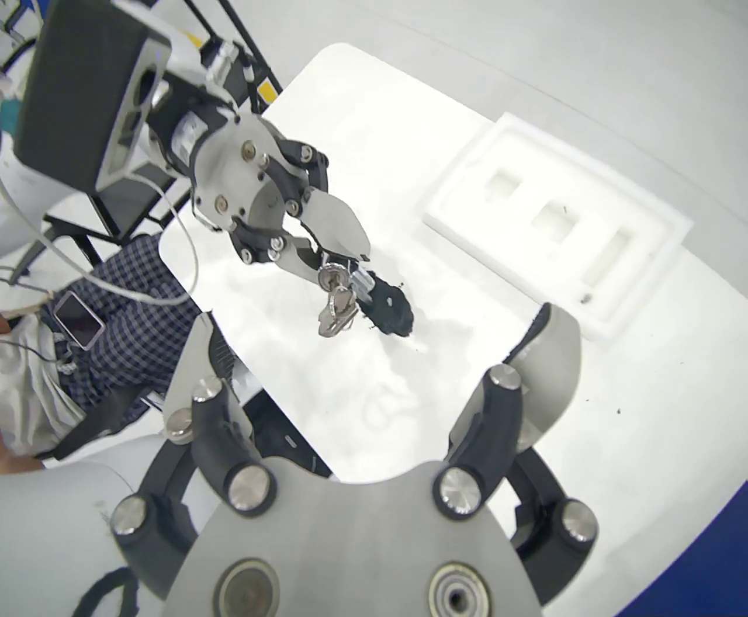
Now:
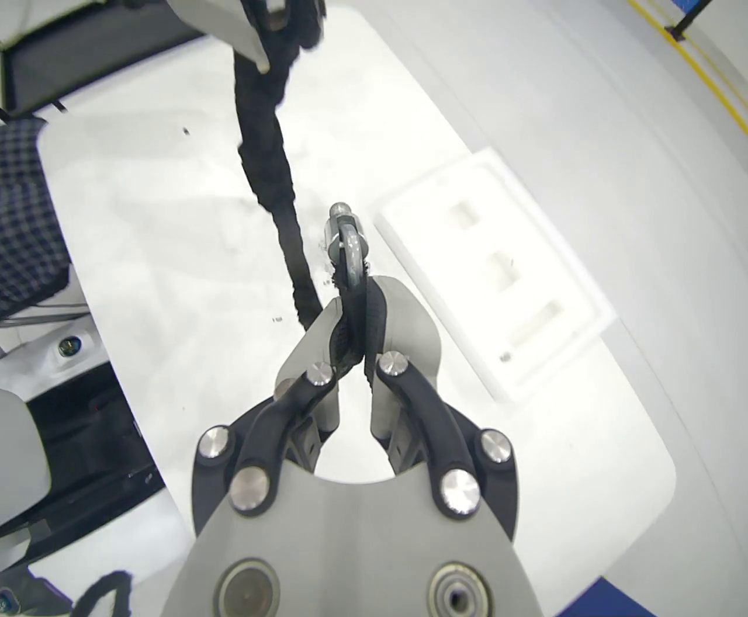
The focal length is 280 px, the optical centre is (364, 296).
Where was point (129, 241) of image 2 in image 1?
[251, 302]
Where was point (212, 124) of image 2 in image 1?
hidden
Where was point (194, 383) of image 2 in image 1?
[330, 391]
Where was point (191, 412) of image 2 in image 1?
[335, 413]
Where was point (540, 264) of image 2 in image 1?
[595, 200]
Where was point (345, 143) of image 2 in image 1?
[377, 163]
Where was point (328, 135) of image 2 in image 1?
[362, 162]
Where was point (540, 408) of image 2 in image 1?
[639, 335]
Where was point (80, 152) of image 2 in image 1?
[192, 250]
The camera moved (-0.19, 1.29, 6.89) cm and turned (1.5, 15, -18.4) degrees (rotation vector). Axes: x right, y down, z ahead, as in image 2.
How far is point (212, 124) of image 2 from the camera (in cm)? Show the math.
In image 1: hidden, so can't triangulate
Estimated depth ≈ 42.7 cm
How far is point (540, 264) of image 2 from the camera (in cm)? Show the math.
In image 1: (595, 200)
Lens distortion: too large to triangulate
Estimated depth ≈ 38.5 cm
